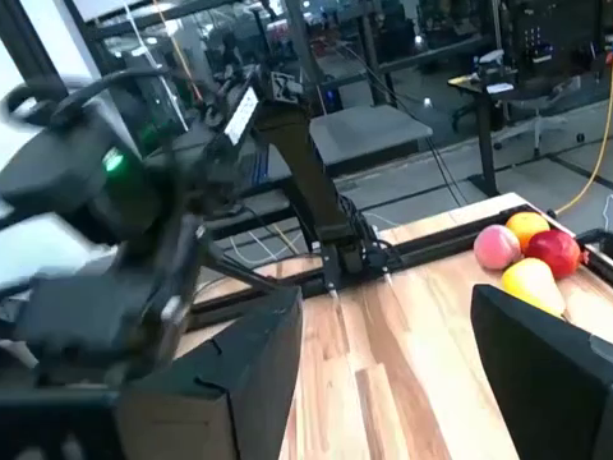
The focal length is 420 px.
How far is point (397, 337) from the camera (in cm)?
64.6
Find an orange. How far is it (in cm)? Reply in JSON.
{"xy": [526, 224], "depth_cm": 73.5}
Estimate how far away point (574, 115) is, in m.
3.694
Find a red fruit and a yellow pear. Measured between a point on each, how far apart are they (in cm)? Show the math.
Red fruit: at (552, 244), depth ~ 64.7 cm
Yellow pear: at (529, 283), depth ~ 59.5 cm
Difference across the image ~ 7.9 cm
Depth difference = 64.7 - 59.5 = 5.2 cm
Straight-line distance = sqrt(difference across the image**2 + depth difference**2) = sqrt(7.9**2 + 5.2**2) = 9.5 cm
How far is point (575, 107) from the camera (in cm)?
372.8
